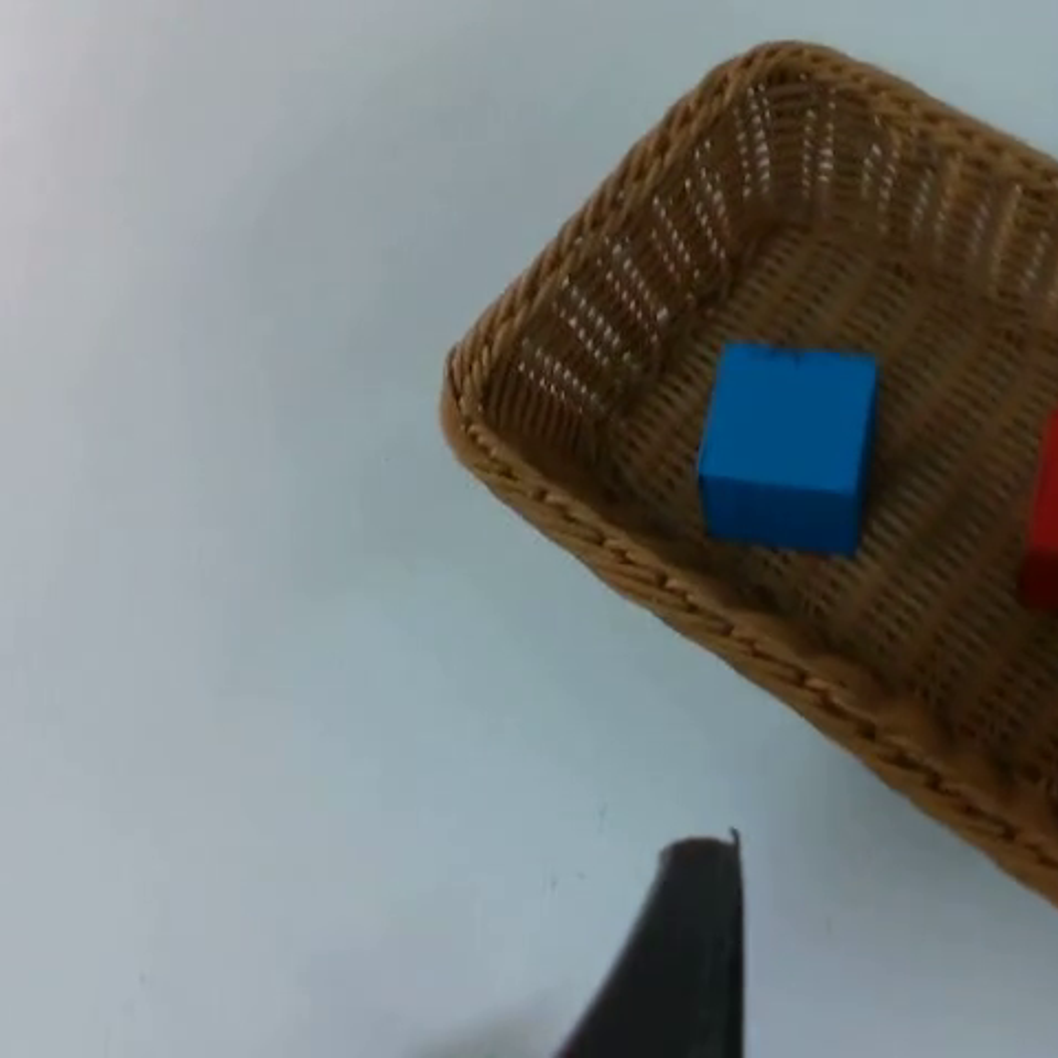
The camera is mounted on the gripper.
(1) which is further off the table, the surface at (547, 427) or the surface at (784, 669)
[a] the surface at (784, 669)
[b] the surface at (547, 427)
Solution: a
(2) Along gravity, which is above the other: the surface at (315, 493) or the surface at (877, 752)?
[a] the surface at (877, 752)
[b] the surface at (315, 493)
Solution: a
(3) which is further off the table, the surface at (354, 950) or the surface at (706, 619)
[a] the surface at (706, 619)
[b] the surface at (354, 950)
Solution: a
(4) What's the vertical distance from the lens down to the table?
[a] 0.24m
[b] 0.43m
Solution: b
